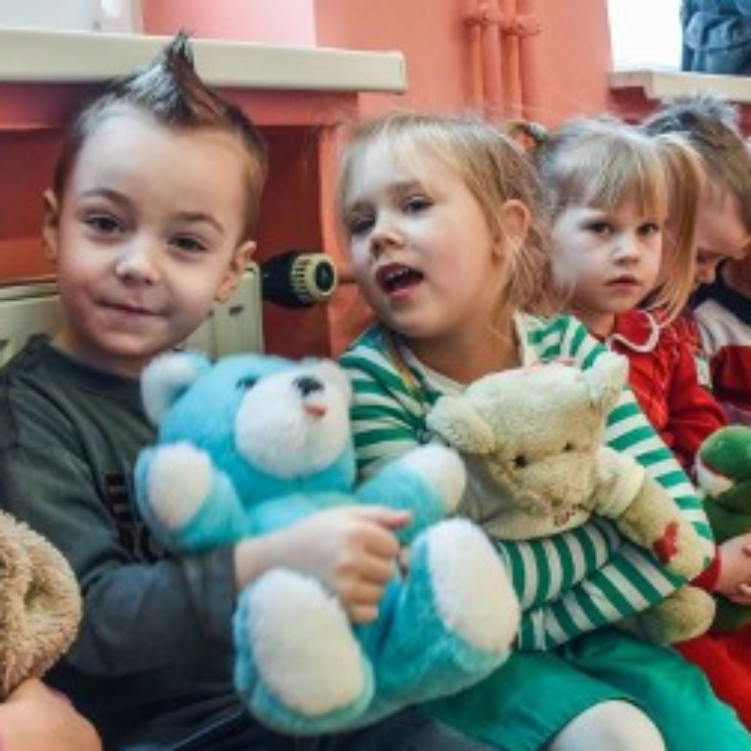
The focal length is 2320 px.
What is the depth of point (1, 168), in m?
2.048
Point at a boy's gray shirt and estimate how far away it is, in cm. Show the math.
Location: (114, 552)
Edge pixels: (25, 350), (186, 743)
Apparent size = √((186 - 25)² + (743 - 350)²) = 425 px
Actual size ≈ 32.4 cm
Distance = focal length · actual size / apparent size = 2320 · 32.4 / 425 = 176.9 cm
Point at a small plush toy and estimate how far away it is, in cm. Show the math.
Location: (290, 478)
Edge pixels: (162, 356), (451, 692)
Apparent size = √((451 - 162)² + (692 - 356)²) = 443 px
Actual size ≈ 31.4 cm
Distance = focal length · actual size / apparent size = 2320 · 31.4 / 443 = 164.4 cm
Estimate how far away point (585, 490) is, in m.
1.877
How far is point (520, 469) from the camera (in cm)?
184.8
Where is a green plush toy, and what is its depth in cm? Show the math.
Location: (740, 496)
Edge pixels: (728, 630), (743, 427)
Apparent size = √((743 - 728)² + (630 - 427)²) = 204 px
Actual size ≈ 18.1 cm
Distance = focal length · actual size / apparent size = 2320 · 18.1 / 204 = 205.8 cm
